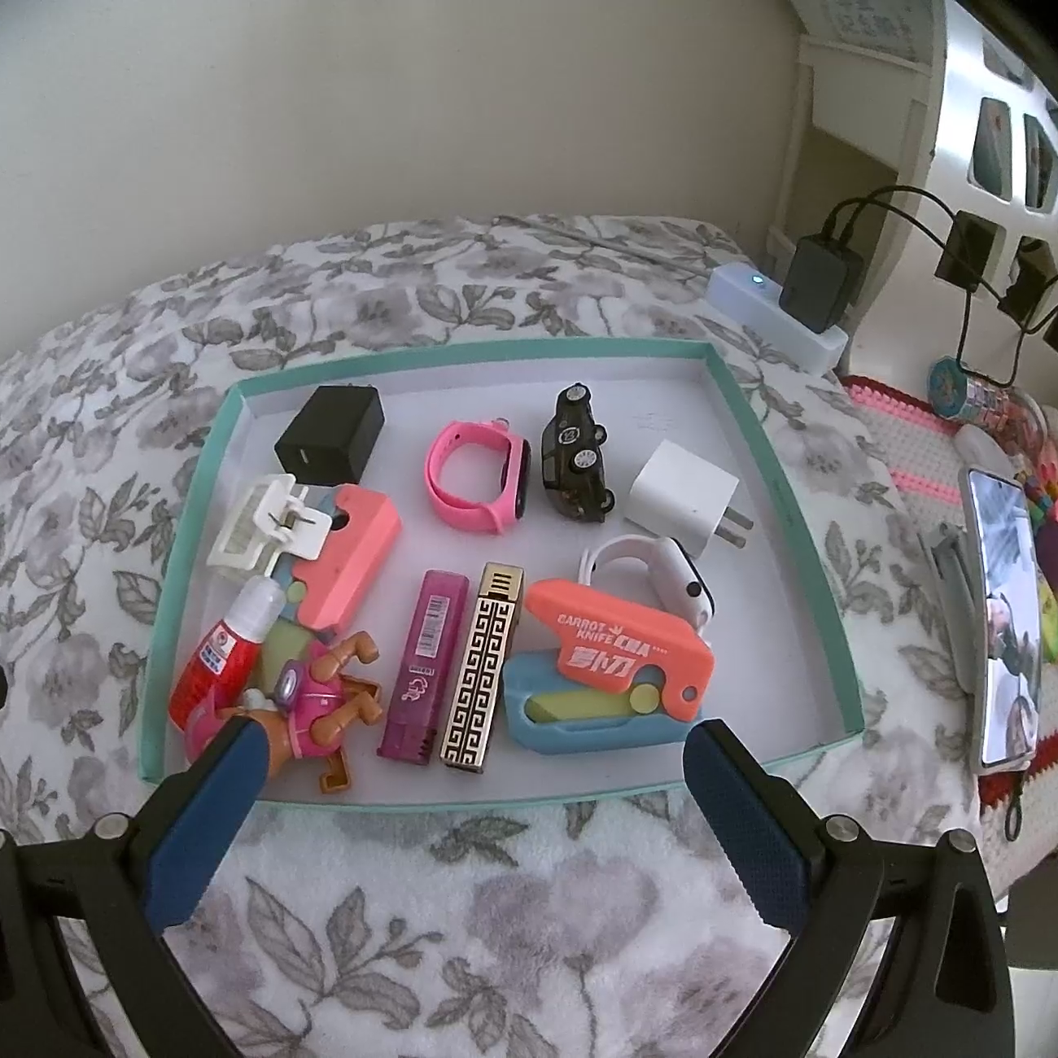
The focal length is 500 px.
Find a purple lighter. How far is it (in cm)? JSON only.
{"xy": [424, 662], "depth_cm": 19.1}
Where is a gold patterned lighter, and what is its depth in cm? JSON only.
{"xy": [482, 666], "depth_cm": 18.0}
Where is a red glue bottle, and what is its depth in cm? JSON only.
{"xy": [223, 654], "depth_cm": 17.9}
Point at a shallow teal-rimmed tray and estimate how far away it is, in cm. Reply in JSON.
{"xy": [771, 457], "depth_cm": 21.1}
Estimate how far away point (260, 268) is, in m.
0.409
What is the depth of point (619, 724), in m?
0.164
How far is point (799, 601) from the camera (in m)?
0.194
